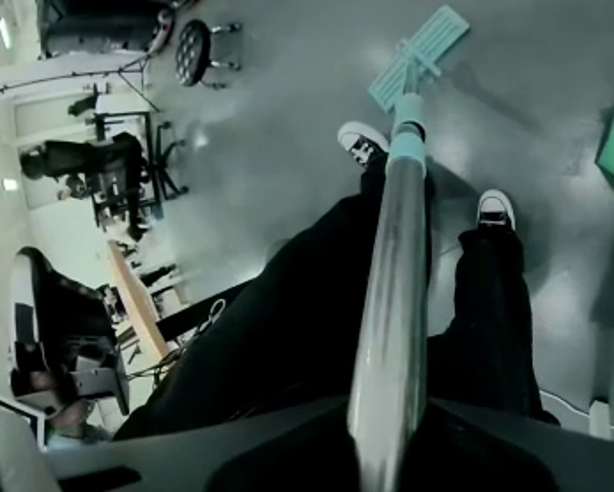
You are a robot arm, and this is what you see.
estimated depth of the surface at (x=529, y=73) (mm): 453
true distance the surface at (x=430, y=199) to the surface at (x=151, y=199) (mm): 3022
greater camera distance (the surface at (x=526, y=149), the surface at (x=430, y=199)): surface at (x=430, y=199)
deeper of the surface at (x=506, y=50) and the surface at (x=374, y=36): surface at (x=374, y=36)
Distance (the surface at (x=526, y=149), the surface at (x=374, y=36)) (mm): 611
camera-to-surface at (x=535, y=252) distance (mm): 554
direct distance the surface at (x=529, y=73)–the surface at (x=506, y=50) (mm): 90
